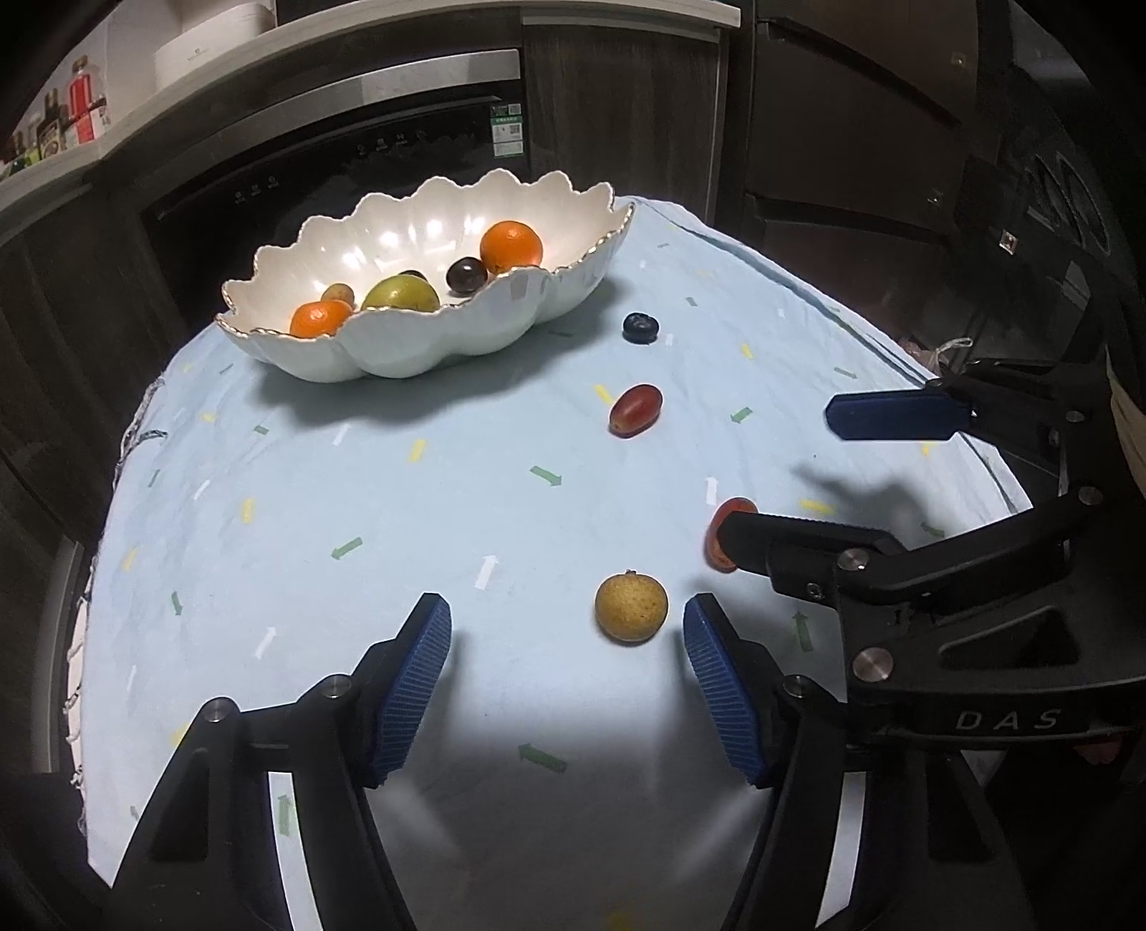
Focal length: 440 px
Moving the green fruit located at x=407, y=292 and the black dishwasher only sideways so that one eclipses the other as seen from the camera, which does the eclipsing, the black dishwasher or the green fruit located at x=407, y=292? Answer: The green fruit
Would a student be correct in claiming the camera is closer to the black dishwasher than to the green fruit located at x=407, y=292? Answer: No
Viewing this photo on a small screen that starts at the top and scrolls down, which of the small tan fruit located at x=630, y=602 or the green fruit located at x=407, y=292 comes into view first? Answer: The green fruit
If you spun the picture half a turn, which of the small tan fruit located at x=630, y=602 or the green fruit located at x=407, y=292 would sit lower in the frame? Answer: The green fruit
